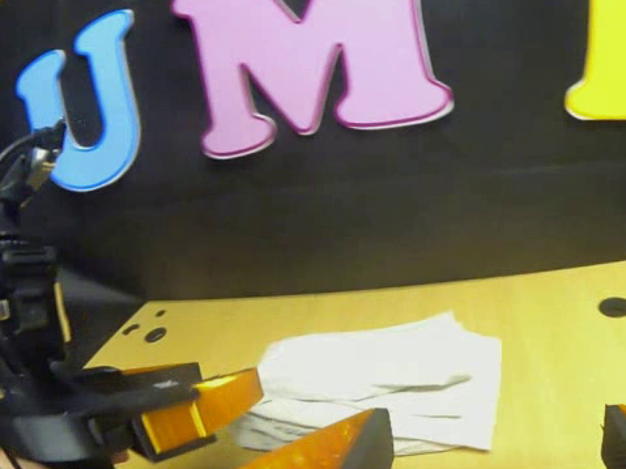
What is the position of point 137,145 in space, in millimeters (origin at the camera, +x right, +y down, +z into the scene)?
(-321, -164, 675)

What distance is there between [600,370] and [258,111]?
0.604 meters

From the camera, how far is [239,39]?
53.3 centimetres

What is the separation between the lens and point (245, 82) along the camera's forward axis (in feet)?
1.853

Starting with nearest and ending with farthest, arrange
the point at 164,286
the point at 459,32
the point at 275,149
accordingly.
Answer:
the point at 459,32, the point at 275,149, the point at 164,286

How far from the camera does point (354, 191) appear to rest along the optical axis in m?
0.620

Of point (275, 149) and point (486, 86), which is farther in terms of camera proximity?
point (275, 149)

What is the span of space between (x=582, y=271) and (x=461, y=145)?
32.6 cm

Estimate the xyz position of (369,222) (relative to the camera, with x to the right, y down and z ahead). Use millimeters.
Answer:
(87, -20, 644)

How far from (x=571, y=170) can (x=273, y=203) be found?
45.8 centimetres

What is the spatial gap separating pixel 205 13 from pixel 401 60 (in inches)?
12.04

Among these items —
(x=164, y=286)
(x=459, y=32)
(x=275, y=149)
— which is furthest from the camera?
(x=164, y=286)

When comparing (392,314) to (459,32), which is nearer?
(459,32)

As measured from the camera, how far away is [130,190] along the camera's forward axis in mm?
738

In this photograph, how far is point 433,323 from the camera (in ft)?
1.923

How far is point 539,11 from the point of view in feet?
1.317

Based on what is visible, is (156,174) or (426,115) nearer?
(426,115)

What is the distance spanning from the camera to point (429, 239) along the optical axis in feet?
2.078

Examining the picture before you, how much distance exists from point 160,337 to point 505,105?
32.63 inches

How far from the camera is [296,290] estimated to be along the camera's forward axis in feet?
2.543

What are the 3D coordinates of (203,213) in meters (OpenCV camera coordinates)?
(-0.198, -0.040, 0.724)

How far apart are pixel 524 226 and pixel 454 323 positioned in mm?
201

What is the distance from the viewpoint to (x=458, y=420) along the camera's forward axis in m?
0.410
